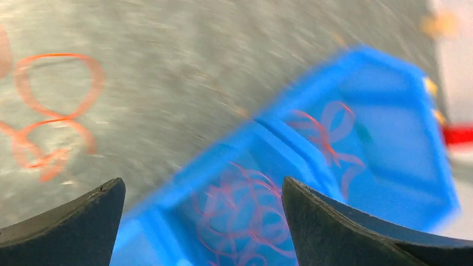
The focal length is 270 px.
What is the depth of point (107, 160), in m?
0.310
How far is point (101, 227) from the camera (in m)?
0.117
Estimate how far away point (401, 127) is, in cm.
32.9
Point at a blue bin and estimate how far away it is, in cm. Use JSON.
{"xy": [383, 129], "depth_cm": 35.6}
